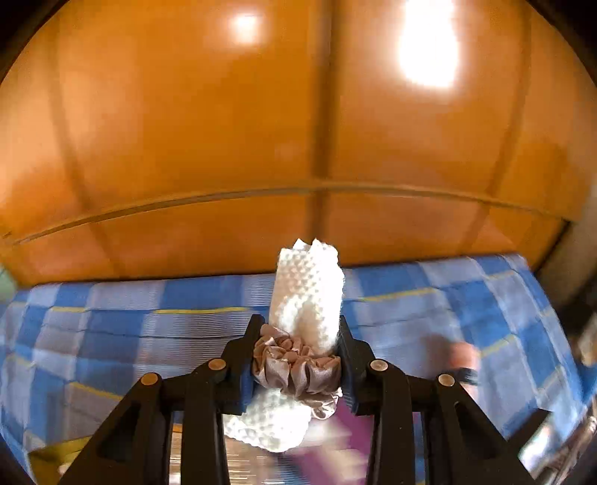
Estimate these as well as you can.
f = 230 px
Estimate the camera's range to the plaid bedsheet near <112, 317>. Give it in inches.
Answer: approximately 12.1 in
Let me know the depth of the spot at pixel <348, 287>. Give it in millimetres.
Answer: approximately 382 mm
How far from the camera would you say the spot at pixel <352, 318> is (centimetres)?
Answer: approximately 34.1 cm
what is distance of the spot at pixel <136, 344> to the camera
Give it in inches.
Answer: approximately 11.1 in
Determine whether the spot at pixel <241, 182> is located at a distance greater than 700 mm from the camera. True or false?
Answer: false
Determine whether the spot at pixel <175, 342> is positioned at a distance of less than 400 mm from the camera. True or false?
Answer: true
